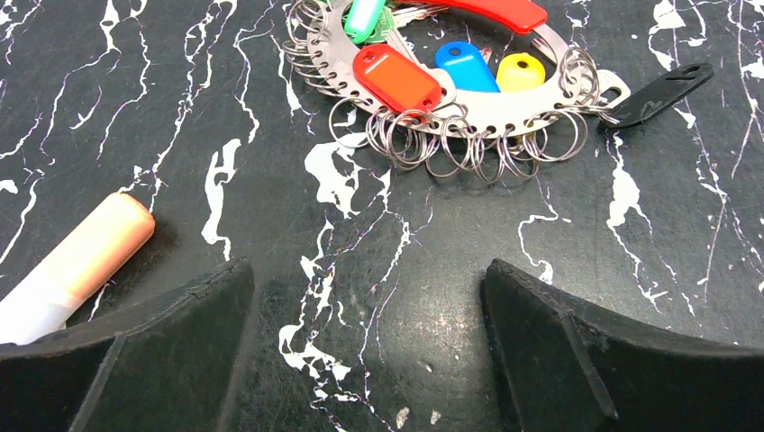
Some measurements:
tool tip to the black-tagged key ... 15.0 centimetres
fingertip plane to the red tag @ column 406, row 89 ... 7.2 centimetres
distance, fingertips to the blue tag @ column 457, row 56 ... 11.1 centimetres
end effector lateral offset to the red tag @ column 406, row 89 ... right by 1.6 centimetres
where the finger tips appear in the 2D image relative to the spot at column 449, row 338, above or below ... above
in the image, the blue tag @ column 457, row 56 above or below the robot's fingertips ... above
